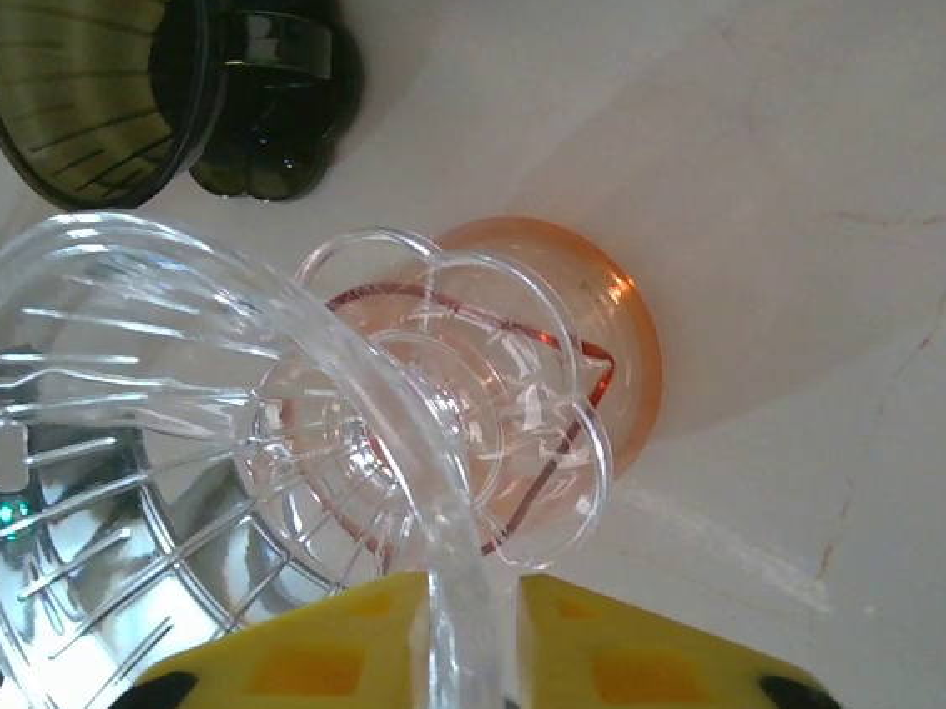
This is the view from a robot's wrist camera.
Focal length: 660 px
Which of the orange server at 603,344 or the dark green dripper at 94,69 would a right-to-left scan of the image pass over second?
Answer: the dark green dripper
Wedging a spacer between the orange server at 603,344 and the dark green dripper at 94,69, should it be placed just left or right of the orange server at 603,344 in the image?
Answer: left
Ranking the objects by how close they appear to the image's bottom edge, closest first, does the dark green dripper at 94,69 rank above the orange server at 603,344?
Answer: no
